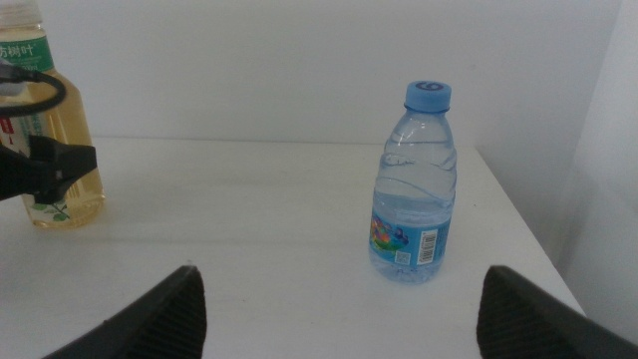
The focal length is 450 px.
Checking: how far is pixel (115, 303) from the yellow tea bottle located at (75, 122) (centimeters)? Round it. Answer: 17 centimetres or so.
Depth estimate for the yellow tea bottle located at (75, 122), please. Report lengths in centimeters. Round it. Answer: About 41 centimetres.
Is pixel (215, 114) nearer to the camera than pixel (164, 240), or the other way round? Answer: Pixel (164, 240), it seems.
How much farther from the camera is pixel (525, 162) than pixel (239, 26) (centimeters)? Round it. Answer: Just about 9 centimetres.
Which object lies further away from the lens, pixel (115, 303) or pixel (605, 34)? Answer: I think pixel (605, 34).
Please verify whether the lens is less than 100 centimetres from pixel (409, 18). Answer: yes
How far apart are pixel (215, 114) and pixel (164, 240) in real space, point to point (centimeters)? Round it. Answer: About 25 centimetres.
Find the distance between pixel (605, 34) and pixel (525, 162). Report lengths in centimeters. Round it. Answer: approx 19 centimetres
